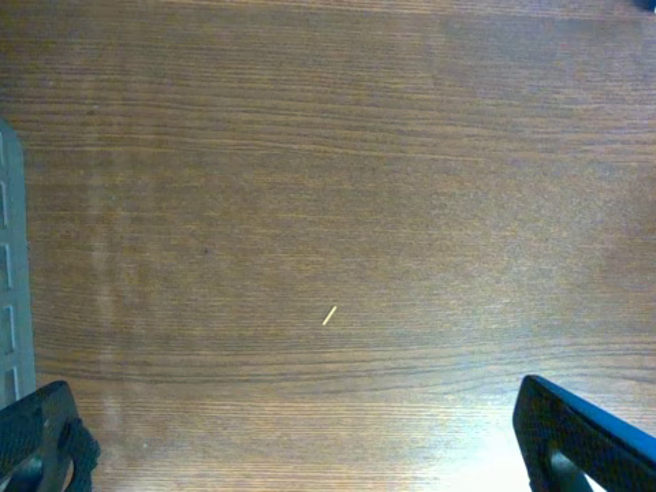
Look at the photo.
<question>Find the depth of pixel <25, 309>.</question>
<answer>approximately 29.1 centimetres</answer>
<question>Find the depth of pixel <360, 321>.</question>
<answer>approximately 32.1 centimetres</answer>
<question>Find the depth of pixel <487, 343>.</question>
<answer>approximately 32.9 centimetres</answer>
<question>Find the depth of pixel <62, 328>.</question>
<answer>approximately 30.1 centimetres</answer>
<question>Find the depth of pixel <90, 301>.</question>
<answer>approximately 30.4 centimetres</answer>
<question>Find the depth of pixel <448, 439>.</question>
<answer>approximately 32.6 centimetres</answer>
